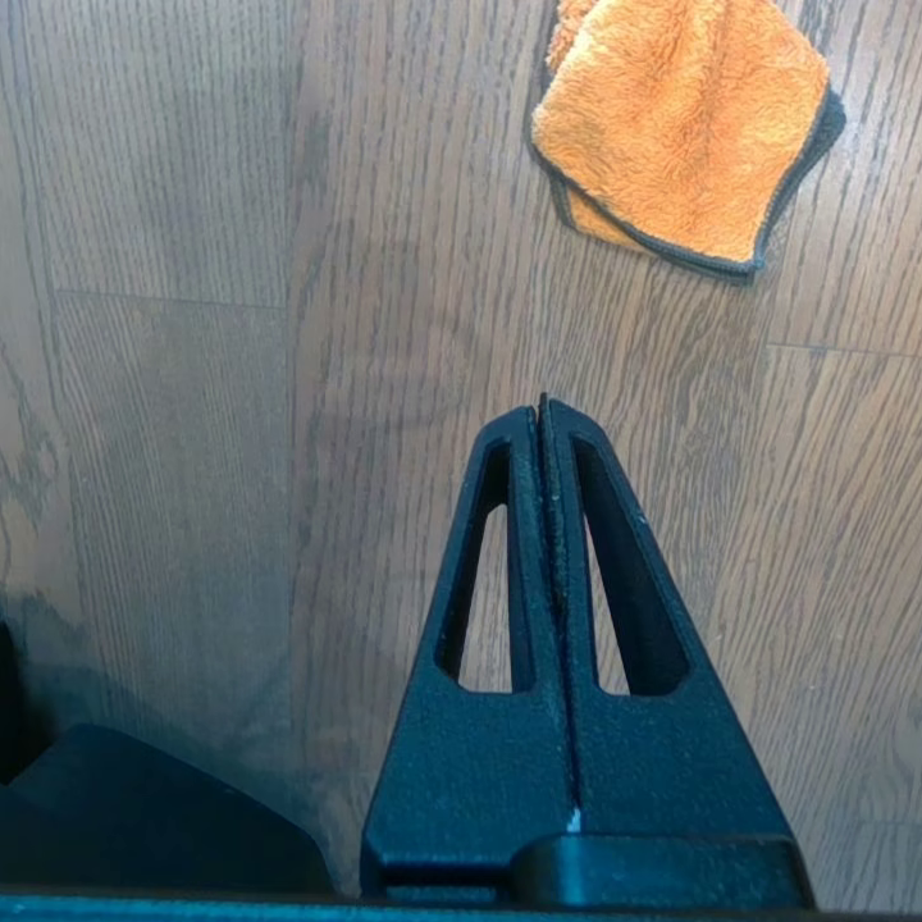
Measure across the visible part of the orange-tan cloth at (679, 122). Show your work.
True size ≈ 13.6 cm
Edges: (544, 93), (821, 154)
Size in pixels = √((821 − 544)² + (154 − 93)²) = 284 px
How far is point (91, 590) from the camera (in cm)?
51.3
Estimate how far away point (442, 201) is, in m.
0.415
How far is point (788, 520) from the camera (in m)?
0.467
